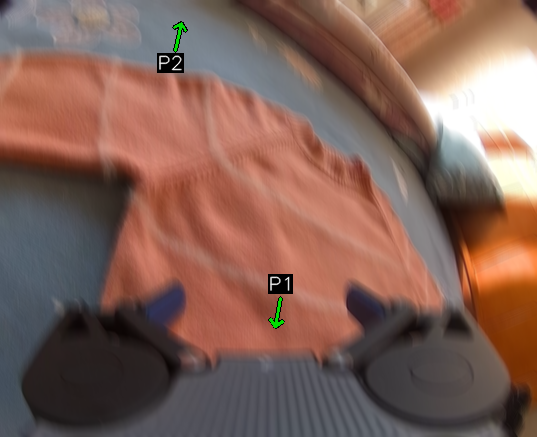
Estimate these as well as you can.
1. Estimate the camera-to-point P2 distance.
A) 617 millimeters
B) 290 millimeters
B
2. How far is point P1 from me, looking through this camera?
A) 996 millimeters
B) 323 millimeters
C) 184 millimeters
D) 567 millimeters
C
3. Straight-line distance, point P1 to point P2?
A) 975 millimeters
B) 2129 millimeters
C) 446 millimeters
C
